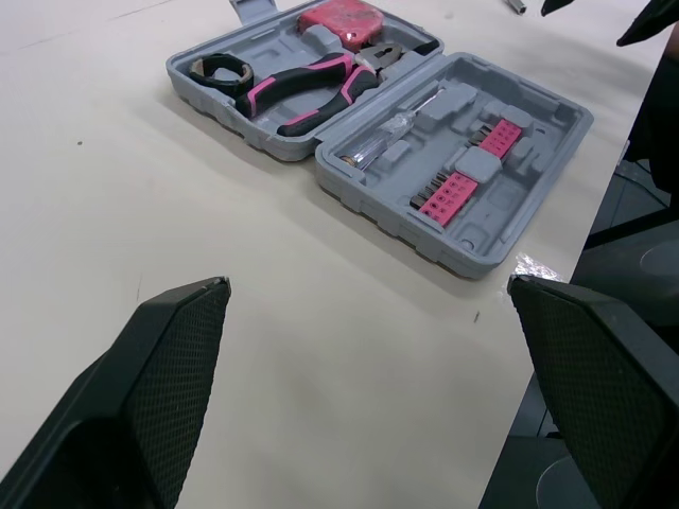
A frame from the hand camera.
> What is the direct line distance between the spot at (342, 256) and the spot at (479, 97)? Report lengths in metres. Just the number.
0.199
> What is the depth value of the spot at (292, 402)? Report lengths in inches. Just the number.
6.8
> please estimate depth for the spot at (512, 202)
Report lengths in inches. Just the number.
9.9
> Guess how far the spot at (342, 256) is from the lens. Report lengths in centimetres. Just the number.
22.0
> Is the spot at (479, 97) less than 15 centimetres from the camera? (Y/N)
N.
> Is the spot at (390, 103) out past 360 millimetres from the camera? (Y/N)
N.
